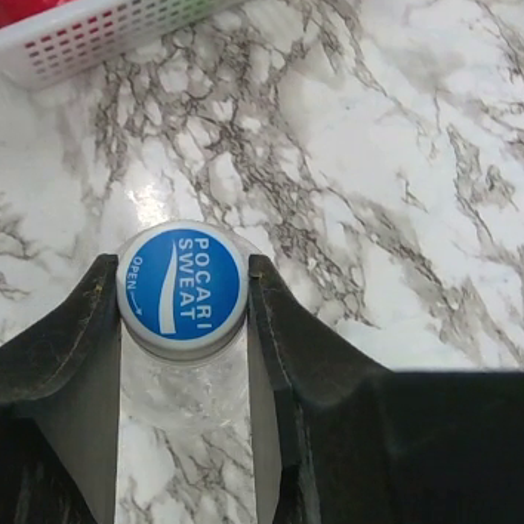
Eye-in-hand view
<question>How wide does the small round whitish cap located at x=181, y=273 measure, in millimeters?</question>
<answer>27 millimeters</answer>
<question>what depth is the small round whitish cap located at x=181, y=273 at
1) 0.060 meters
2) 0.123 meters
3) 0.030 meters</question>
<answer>2</answer>
